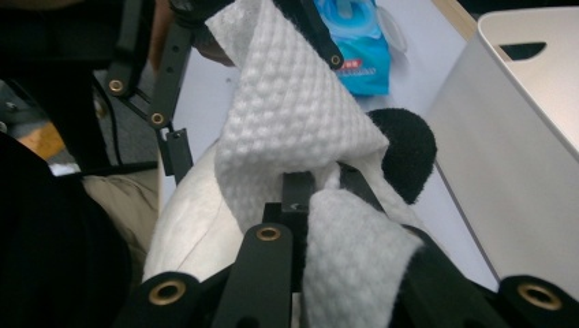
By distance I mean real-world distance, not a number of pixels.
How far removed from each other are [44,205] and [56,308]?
10.7 centimetres

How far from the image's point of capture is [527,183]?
0.787 ft

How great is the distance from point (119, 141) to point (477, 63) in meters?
1.234

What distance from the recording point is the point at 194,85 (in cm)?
41.5

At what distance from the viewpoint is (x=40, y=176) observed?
0.338 m

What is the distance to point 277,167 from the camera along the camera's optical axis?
0.320 feet

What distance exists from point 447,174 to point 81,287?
42.2cm

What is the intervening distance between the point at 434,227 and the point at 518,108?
14.4cm

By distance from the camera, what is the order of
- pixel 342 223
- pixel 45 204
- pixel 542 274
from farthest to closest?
pixel 45 204 → pixel 542 274 → pixel 342 223

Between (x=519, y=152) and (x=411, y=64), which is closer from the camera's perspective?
(x=519, y=152)

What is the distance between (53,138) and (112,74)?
1.300 m

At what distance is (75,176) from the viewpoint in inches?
18.56

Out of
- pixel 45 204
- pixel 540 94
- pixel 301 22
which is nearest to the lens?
pixel 301 22

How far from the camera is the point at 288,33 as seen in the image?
0.299 ft

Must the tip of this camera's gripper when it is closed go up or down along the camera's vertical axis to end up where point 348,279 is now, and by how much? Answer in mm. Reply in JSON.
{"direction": "down", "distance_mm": 18}

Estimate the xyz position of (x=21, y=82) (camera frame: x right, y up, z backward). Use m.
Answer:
(-0.383, 0.116, -0.421)

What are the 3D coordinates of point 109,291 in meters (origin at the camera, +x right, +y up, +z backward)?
(-0.204, -0.146, -0.335)

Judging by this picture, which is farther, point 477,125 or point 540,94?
point 540,94

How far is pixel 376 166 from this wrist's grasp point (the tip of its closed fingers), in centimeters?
2.8

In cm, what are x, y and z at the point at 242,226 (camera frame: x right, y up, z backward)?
(-1.7, -2.2, -10.7)

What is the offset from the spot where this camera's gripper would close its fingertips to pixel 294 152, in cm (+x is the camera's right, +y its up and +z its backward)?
(-0.7, 1.0, 1.8)

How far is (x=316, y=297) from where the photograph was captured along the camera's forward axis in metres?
0.069

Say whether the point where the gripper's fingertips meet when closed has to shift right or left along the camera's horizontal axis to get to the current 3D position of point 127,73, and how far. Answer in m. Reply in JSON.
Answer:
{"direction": "left", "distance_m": 0.088}

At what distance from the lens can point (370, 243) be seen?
0.212ft

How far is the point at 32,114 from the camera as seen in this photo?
1211 mm

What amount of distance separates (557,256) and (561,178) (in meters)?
0.064
